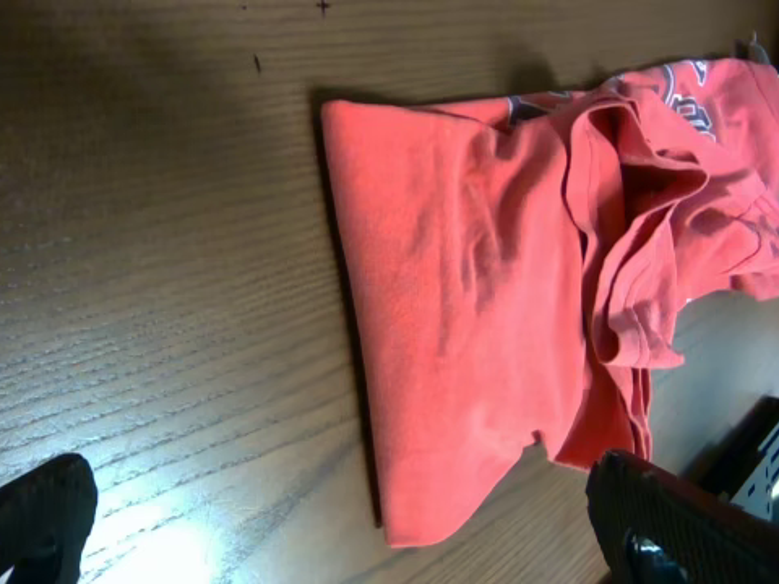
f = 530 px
Sideways adjustment for the coral-red garment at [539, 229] (centimeters)? -> Right: 8.6 centimetres
